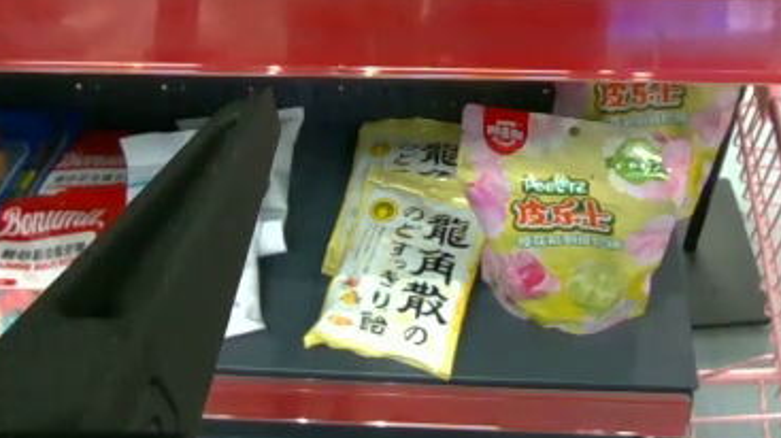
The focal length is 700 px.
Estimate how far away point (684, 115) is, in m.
0.606
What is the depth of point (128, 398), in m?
0.073
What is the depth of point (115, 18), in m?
0.272
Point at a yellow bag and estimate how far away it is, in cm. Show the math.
Location: (394, 309)
Opposite edges: (377, 356), (424, 177)
Size in pixels = sqrt((424 - 377)^2 + (356 - 177)^2) = 185 px
True size ≈ 18.0 cm
Depth = focal length * true size / size in pixels = 700 * 18.0 / 185 = 68.1 cm
